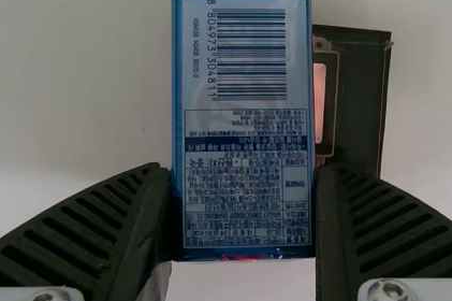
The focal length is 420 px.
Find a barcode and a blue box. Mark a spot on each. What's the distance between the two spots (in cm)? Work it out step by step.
Barcode: pixel (250, 53), depth ≈ 11.5 cm
Blue box: pixel (249, 129), depth ≈ 11.6 cm
Offset in the image plane ≈ 2.1 cm
Depth offset = 11.6 − 11.5 = 0.1 cm
Total distance = √(offset in the image plane² + depth offset²) = √(2.1² + 0.1²) = 2.1 cm
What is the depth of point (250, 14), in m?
0.115
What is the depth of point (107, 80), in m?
0.137
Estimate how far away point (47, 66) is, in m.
0.135
